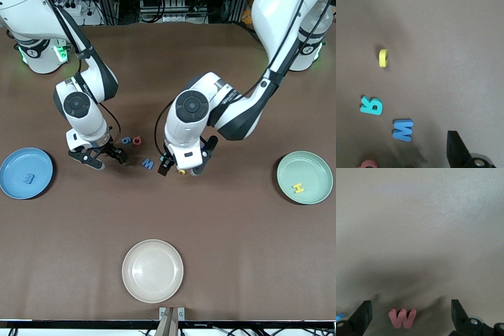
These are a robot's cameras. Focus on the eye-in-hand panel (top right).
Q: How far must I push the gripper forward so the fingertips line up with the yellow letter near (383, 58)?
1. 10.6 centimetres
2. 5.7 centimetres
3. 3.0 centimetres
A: 1.
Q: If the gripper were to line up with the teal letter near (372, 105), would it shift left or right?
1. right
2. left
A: 2.
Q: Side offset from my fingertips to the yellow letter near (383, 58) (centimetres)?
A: 1.7 centimetres to the left.
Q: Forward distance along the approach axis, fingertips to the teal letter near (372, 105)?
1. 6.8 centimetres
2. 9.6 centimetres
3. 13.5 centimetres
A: 3.
